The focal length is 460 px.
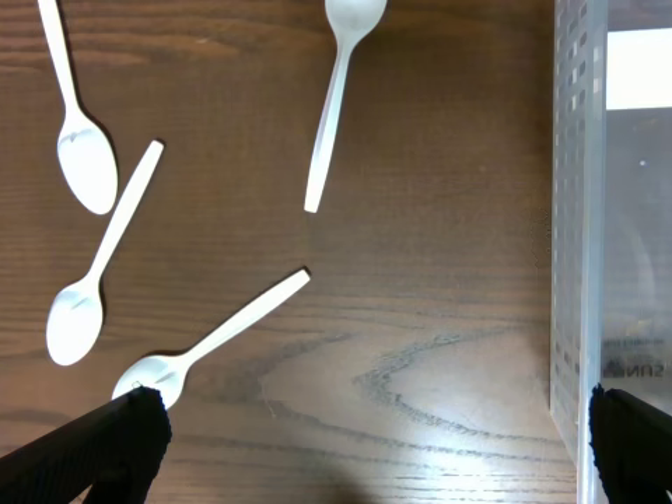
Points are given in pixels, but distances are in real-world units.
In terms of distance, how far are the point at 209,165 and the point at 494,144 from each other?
181 mm

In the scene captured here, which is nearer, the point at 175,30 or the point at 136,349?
the point at 175,30

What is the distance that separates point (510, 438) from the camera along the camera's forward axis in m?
0.283

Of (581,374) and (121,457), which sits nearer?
(121,457)

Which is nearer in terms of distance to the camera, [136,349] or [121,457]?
[121,457]

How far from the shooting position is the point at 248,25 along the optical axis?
11.43 inches

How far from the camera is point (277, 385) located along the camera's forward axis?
0.305 metres

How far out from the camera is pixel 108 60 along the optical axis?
30.7 cm

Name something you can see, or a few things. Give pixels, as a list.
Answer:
- clear container [662, 210]

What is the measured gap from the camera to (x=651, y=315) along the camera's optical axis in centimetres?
26.2

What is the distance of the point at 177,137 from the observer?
0.303 metres

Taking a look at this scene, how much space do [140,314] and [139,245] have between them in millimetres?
46

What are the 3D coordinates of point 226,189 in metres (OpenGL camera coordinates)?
(-0.070, 0.040, -0.301)

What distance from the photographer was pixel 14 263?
0.329 metres

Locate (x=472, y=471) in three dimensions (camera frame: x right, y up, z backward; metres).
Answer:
(0.089, -0.143, -0.288)

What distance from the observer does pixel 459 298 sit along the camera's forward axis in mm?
281

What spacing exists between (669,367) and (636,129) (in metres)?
0.147

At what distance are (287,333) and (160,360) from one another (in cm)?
9.0
